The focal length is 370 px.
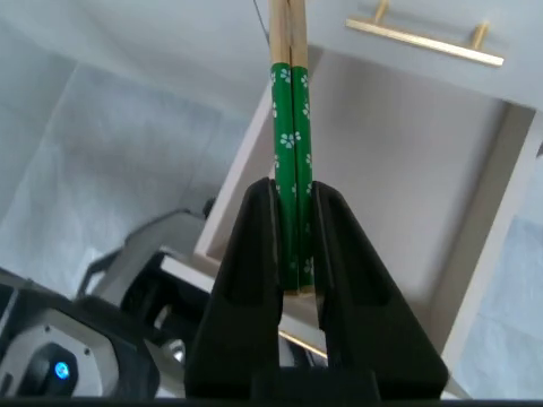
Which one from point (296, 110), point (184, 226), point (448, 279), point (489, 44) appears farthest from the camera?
point (184, 226)

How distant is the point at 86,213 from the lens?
116.0cm

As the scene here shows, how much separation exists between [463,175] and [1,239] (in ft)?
4.661

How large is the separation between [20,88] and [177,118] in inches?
17.98

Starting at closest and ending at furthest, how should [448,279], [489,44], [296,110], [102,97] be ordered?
[296,110], [489,44], [448,279], [102,97]

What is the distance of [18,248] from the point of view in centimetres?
124.1

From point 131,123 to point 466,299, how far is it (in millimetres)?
999

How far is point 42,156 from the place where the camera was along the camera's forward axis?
47.16 inches

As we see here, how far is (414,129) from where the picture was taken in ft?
1.958

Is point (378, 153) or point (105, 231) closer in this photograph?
point (378, 153)

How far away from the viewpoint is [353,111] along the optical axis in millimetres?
619

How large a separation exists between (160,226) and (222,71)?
378mm

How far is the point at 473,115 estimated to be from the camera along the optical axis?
579 millimetres

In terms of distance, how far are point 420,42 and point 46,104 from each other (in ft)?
3.826

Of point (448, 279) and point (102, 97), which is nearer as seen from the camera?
point (448, 279)

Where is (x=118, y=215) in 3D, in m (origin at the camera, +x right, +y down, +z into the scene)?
(-0.471, 0.037, 1.130)

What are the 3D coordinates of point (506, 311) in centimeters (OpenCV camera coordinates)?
(54.7, 25.2, 86.2)

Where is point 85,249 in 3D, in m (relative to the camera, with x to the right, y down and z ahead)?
(-0.594, 0.147, 1.168)

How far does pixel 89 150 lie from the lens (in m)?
1.148

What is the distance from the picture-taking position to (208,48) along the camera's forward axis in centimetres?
54.7

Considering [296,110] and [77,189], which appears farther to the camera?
[77,189]

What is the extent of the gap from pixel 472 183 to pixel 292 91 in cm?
52.8

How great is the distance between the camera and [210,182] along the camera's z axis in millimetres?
1045
